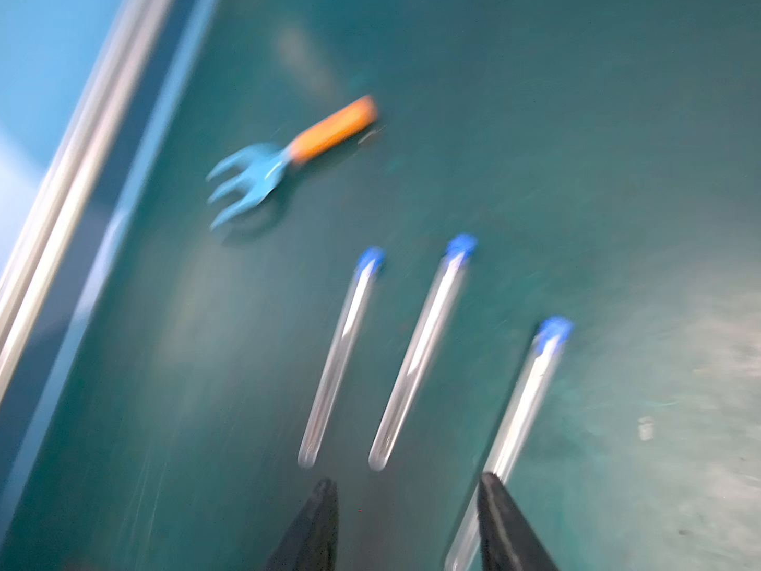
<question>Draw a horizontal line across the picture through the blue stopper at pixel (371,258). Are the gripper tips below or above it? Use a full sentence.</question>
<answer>In the picture, the gripper tips are below the blue stopper at pixel (371,258).</answer>
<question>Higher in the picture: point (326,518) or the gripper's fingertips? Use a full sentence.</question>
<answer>The gripper's fingertips are higher in the picture.</answer>
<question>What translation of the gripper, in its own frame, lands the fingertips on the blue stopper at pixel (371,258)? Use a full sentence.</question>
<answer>Move 0.028 m to the left, 0.028 m down and 0.213 m forward.</answer>
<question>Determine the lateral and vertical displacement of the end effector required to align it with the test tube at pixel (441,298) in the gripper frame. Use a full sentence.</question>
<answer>It's 0.027 m to the right and 0.040 m down in the gripper's frame.</answer>
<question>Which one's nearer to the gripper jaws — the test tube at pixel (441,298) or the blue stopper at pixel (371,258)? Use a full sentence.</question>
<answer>In the comparison of the test tube at pixel (441,298) and the blue stopper at pixel (371,258), the gripper's nearest is the test tube.</answer>
